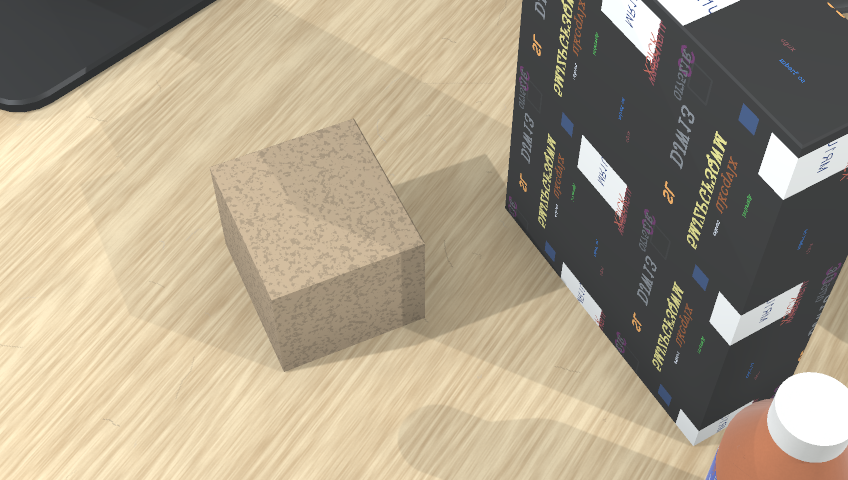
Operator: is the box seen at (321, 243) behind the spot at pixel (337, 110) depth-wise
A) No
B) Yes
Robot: A
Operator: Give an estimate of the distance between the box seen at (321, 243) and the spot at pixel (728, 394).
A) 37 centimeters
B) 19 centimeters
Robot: B
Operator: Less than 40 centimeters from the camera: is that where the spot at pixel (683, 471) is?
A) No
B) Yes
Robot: A
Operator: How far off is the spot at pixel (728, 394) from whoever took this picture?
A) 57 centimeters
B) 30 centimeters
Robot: A
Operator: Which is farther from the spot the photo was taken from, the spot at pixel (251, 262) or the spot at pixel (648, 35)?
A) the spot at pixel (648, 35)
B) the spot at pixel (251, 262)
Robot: B
